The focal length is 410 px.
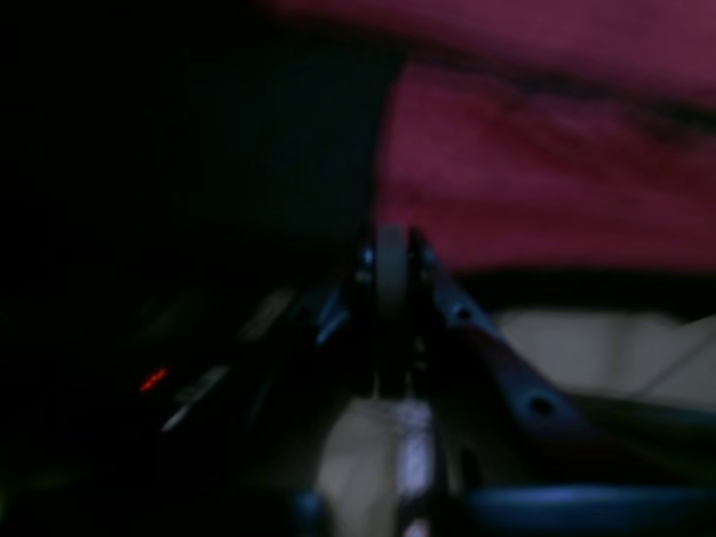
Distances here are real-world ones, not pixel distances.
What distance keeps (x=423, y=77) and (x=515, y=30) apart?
0.228 feet

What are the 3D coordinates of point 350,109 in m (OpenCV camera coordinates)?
(-0.004, -0.083, 0.212)

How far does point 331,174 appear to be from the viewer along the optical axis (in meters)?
0.205

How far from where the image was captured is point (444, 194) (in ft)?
0.679

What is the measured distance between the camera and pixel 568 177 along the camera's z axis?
21.4cm

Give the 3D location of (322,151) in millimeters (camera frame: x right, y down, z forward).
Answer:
(-17, -59, 207)

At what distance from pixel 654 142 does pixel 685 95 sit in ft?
0.146

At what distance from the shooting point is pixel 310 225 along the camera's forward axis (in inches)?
7.88

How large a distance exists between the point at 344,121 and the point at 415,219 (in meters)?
0.063

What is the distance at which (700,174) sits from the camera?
22.4 centimetres

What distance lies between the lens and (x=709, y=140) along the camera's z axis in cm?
22.9

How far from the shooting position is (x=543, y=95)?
22.5 cm

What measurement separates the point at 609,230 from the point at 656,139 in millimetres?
68

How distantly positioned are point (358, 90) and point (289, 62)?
38 millimetres

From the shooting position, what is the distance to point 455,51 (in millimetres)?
225

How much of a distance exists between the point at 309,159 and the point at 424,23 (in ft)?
0.348

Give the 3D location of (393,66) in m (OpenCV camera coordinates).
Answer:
(0.019, -0.109, 0.219)

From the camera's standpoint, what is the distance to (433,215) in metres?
0.206
